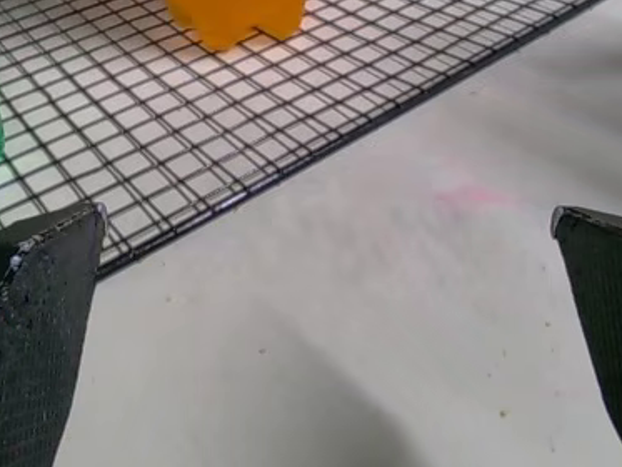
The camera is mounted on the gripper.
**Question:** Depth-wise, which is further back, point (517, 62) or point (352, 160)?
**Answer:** point (517, 62)

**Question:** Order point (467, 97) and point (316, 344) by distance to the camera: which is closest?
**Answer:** point (316, 344)

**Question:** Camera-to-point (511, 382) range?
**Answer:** 5.9in

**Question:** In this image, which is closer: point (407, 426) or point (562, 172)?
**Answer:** point (407, 426)

